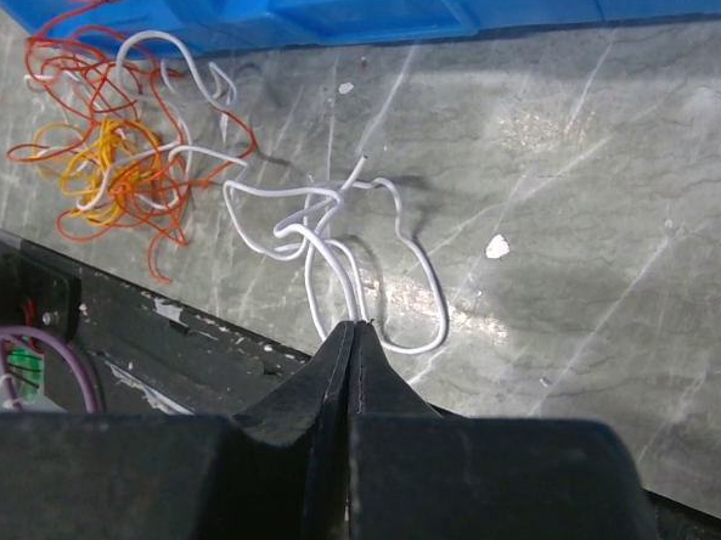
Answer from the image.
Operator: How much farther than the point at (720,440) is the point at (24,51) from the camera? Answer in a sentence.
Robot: It's 11in deeper.
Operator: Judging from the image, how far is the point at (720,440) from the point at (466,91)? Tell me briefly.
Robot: Somewhere around 6in.
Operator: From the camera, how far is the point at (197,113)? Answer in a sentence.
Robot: It's about 12in away.
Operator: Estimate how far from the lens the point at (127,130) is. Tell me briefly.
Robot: 13in or so.
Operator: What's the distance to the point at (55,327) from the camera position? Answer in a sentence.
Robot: The point at (55,327) sits about 16in away.
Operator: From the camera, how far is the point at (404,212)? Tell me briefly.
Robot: Close to 8in.
